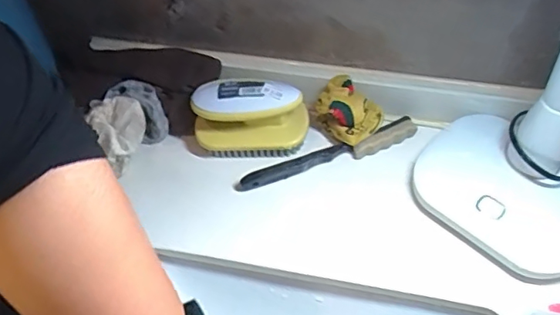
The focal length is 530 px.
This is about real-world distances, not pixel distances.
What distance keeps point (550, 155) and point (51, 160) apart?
0.400m

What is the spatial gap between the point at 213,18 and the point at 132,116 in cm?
12.5

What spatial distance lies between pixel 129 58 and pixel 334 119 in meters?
0.220

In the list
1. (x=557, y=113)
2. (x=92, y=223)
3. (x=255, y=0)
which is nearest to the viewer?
(x=92, y=223)

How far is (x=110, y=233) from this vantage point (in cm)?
30.5

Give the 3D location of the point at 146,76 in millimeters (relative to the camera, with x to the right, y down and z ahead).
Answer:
(-134, -82, 540)

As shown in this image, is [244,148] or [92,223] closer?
[92,223]

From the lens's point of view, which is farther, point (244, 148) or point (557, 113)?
point (244, 148)

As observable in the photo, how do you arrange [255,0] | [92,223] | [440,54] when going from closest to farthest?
[92,223]
[255,0]
[440,54]

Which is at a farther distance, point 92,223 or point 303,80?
point 303,80

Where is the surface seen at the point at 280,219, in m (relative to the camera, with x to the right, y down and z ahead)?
(0.001, 0.064, 0.541)

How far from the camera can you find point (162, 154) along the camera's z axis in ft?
1.829

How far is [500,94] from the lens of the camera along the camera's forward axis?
1.639 feet

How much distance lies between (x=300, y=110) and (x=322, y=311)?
0.196 meters

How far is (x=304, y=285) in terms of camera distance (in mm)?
477

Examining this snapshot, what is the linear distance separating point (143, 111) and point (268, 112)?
4.95 inches

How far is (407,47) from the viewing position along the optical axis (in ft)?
1.876

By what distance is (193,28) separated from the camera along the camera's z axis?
54.4 centimetres

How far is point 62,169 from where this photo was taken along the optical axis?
0.950ft

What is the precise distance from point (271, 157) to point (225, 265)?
0.120 meters

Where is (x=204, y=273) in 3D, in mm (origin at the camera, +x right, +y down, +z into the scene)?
(-71, 110, 502)

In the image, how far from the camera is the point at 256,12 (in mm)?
507

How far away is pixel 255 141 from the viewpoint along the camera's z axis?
52.3 cm
